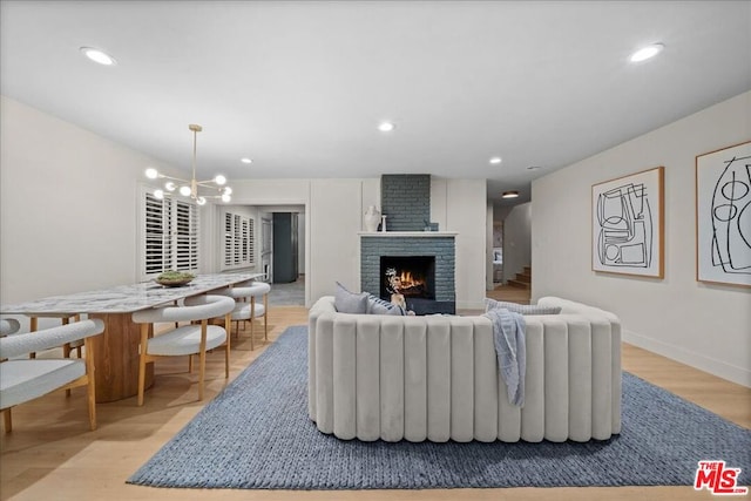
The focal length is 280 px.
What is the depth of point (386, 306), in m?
1.864
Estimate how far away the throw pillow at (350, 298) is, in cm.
190.6
